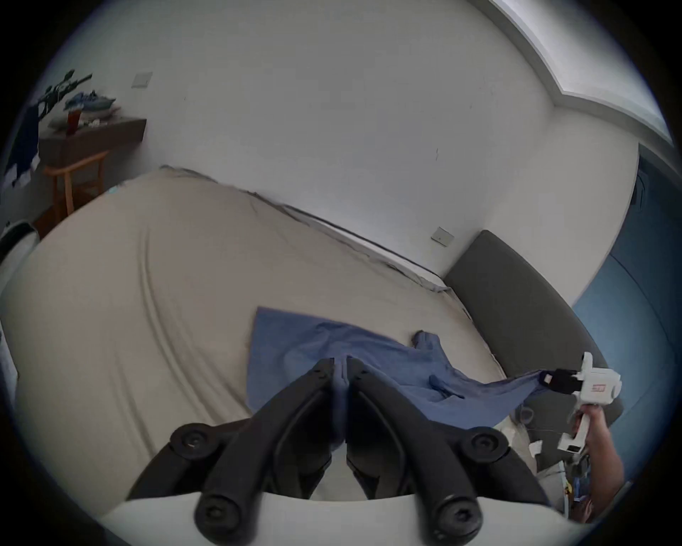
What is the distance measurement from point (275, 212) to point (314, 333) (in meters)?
0.67

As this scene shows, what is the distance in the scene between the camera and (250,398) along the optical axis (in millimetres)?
282

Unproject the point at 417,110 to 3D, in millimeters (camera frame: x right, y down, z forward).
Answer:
(383, -822, 749)

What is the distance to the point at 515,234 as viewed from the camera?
1.22 m

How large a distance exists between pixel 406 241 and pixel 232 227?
99.7cm

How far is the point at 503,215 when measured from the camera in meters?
1.14

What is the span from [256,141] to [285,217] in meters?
0.43

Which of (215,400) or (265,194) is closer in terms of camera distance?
(215,400)

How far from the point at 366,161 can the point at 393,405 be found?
1.06 metres

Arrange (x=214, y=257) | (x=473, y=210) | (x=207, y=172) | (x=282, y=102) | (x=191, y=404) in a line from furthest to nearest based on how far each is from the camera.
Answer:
(x=473, y=210), (x=207, y=172), (x=282, y=102), (x=214, y=257), (x=191, y=404)

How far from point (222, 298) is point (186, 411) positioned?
0.858 feet

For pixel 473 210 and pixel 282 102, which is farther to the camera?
pixel 473 210

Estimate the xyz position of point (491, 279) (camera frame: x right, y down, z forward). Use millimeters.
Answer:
(930, 35, 1033)

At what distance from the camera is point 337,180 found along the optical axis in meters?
0.97

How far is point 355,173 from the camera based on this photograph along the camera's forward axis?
3.121 ft

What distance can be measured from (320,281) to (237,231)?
0.34 metres

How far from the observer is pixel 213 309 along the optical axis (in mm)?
377

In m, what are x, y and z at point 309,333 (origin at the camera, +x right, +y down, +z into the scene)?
(-0.075, 0.140, 0.455)

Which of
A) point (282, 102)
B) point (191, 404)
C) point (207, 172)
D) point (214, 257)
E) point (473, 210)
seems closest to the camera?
point (191, 404)

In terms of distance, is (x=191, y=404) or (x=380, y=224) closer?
(x=191, y=404)

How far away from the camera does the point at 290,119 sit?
0.75m

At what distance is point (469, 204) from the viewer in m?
1.08

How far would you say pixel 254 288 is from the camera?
0.49 meters
